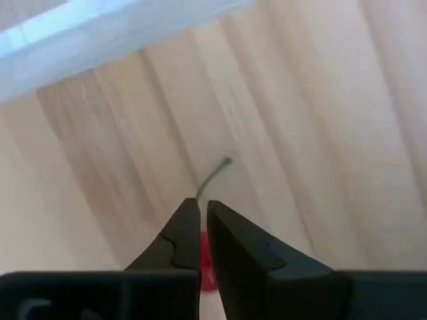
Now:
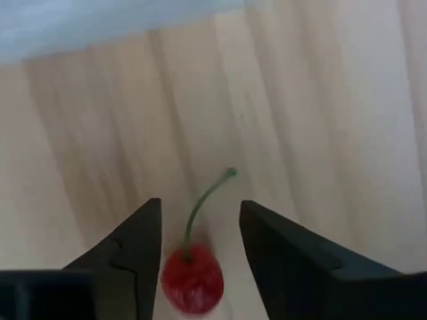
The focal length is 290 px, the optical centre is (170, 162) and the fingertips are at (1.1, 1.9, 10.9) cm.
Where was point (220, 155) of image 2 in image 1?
[216, 151]
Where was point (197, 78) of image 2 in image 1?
[186, 87]
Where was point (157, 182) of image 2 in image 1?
[163, 180]
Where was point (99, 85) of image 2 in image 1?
[102, 101]
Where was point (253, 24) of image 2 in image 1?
[229, 32]
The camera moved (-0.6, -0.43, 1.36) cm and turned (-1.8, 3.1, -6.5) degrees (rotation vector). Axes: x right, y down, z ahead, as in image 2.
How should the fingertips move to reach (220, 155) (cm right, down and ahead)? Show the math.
Match in image 1: (216, 151)
Lens distortion: small
With the camera's turn undone = (216, 151) rotated by (1.8, -3.1, 6.5) degrees = (202, 146)
Shift in x = 202 - 220 = -18 px
Pixels from centre = 202 - 170 = 32 px
Depth = (focal length * move right - pixels from centre * move ahead) / shift = (290 * (-0.6) - 32 * 1.36) / (-18) = (-174 - 43.52) / (-18) = -217.52 / (-18) = 12.1 cm
Right of the camera = (x - centre x) * depth / focal length = (220 - 170) * 12.1 / 290 = 2.1 cm
Down from the camera = (y - centre y) * depth / focal length = (155 - 162) * 12.1 / 290 = -0.3 cm
Offset = (right, down, depth) - fingertips = (2.1, -0.3, 12.1) - (1.1, 1.9, 10.9) = (1.0, -2.2, 1.2) cm
Would closing now pinch that exact spot? no
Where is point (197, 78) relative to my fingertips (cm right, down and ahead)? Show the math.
Match in image 1: (186, 87)
Lens distortion: small
With the camera's turn undone = (186, 87) rotated by (1.8, -3.1, 6.5) degrees = (179, 79)
Shift in x = 179 - 197 = -18 px
Pixels from centre = 179 - 170 = 9 px
Depth = (focal length * move right - pixels from centre * move ahead) / shift = (290 * (-0.6) - 9 * 1.36) / (-18) = (-174 - 12.24) / (-18) = -186.24 / (-18) = 10.3 cm
Right of the camera = (x - centre x) * depth / focal length = (197 - 170) * 10.3 / 290 = 1.0 cm
Down from the camera = (y - centre y) * depth / focal length = (78 - 162) * 10.3 / 290 = -3.0 cm
Offset = (right, down, depth) - fingertips = (1.0, -3.0, 10.3) - (1.1, 1.9, 10.9) = (-0.1, -4.9, -0.6) cm
Would closing now pinch that exact spot? no
